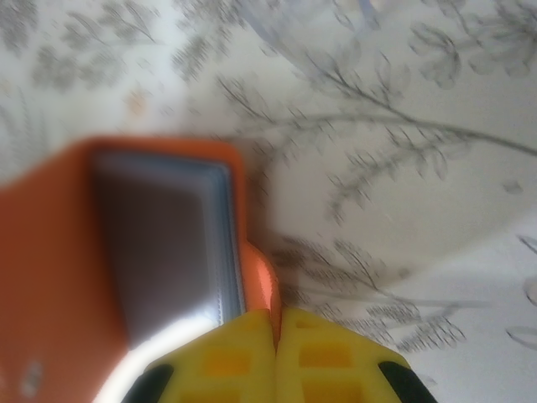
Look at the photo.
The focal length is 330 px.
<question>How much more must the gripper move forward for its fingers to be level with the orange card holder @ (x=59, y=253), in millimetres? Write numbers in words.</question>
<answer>Forty millimetres</answer>
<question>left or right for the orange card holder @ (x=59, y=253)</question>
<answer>Left</answer>
